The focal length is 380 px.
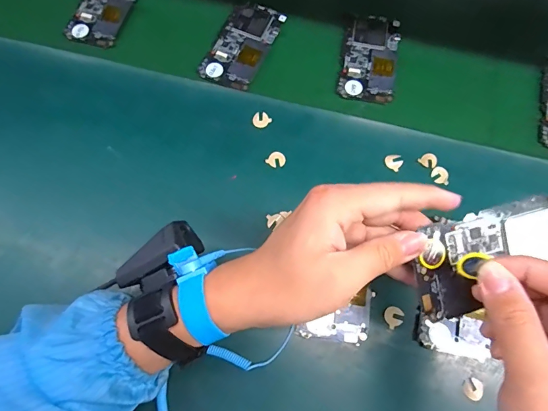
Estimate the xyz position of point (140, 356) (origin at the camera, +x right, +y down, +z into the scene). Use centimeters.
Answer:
(-9.4, 10.7, 26.8)

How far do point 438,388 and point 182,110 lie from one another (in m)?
0.371

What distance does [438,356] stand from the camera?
345mm

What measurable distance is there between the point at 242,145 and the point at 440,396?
1.003 feet

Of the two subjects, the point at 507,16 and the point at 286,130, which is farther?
the point at 507,16

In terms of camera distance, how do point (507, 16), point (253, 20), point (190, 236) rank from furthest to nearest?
point (507, 16) → point (253, 20) → point (190, 236)

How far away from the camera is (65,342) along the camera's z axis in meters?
0.257

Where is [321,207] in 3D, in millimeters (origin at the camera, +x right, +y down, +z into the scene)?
(28, 1, 229)

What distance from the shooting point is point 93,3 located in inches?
18.97

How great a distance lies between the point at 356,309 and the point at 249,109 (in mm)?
237

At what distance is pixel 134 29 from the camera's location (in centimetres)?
47.0

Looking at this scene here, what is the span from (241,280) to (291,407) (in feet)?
0.508

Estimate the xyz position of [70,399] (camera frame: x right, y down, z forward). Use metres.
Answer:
(-0.133, 0.126, 0.247)

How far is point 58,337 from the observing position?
257 mm

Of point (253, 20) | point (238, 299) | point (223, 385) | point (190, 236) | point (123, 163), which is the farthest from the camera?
point (253, 20)

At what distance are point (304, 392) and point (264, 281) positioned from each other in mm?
156

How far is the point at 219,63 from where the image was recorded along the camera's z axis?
451 millimetres

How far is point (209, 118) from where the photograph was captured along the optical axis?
415 mm

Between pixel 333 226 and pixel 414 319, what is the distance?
0.186 meters

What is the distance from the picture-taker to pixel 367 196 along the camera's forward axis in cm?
23.4

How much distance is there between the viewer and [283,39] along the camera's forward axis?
1.526 ft

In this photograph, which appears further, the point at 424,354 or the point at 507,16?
the point at 507,16

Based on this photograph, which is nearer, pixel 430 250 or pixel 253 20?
pixel 430 250
